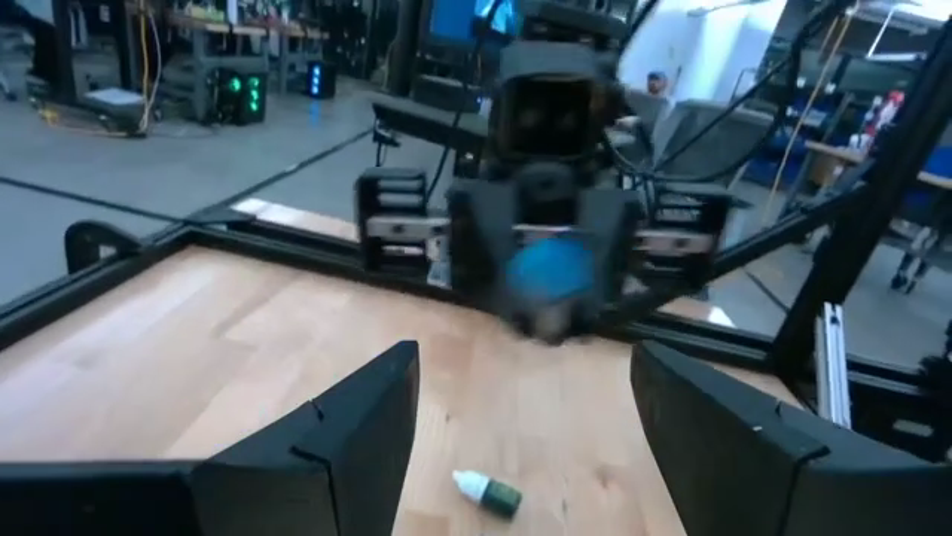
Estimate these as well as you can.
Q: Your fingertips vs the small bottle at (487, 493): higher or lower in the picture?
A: In the picture, the fingertips appear higher than the small bottle at (487, 493).
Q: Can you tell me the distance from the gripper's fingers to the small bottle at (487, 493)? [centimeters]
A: Distance is 24.4 centimeters.
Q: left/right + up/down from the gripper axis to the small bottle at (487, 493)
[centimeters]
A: You'd move 0.6 centimeters left and 19.1 centimeters down.
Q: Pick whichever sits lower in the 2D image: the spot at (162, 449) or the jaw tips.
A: In the 2D image, the spot at (162, 449) appears lower than the jaw tips.
